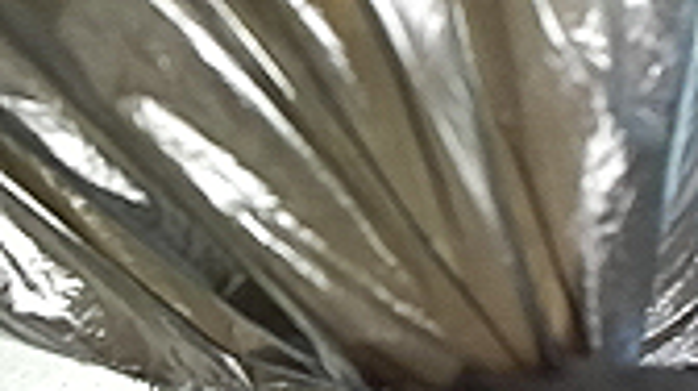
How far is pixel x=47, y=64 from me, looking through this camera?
9.8 cm

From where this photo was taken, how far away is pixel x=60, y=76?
10.0 cm

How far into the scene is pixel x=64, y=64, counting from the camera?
9.8 cm

